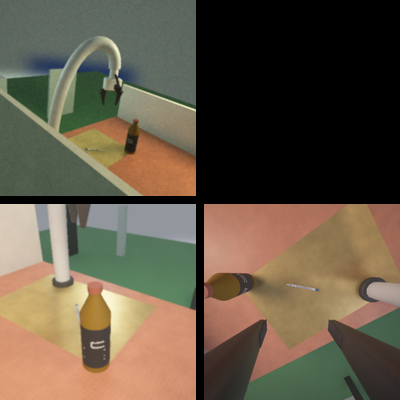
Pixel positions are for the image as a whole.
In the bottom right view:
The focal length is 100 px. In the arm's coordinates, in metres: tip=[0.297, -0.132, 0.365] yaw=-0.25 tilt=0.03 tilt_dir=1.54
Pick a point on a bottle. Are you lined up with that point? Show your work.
Bottle: at (224, 286)
Spot straight below the gripper: (291, 288)
Error right in the picture ~ -0.144 m
Error up in the picture ~ 0.026 m
Picture right, in the arm's axes = (cos(yaw), sin(yaw)) = (cos(-0.25), sin(-0.25)) = (0.969, -0.247)
Picture up, in the arm's axes = (-sin(yaw), cos(yaw)) = (0.247, 0.969)
Move = error right * picture right + error up * picture up = -0.144 * (0.969, -0.247) + 0.026 * (0.247, 0.969) = (-0.133, 0.061) m
Target = tip + move = (0.297, -0.132) + (-0.133, 0.061) = (0.164, -0.071) m
Length of the move = sqrt((-0.133)**2 + 0.061**2) = 0.146 m
Lined up (within 0.02 m)? 0.146 >= 0.02, so no
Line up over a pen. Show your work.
Pen: at (302, 287)
Spot straight below the gripper: (291, 288)
Error right in the picture ~ 0.042 m
Error up in the picture ~ 0.005 m
Picture right, in the arm's axes = (cos(yaw), sin(yaw)) = (cos(-0.25), sin(-0.25)) = (0.969, -0.247)
Picture up, in the arm's axes = (-sin(yaw), cos(yaw)) = (0.247, 0.969)
Move = error right * picture right + error up * picture up = 0.042 * (0.969, -0.247) + 0.005 * (0.247, 0.969) = (0.042, -0.006) m
Target = tip + move = (0.297, -0.132) + (0.042, -0.006) = (0.339, -0.138) m
Length of the move = sqrt(0.042**2 + (-0.006)**2) = 0.042 m
Already lined up (within 0.02 m)? 0.042 >= 0.02, so no
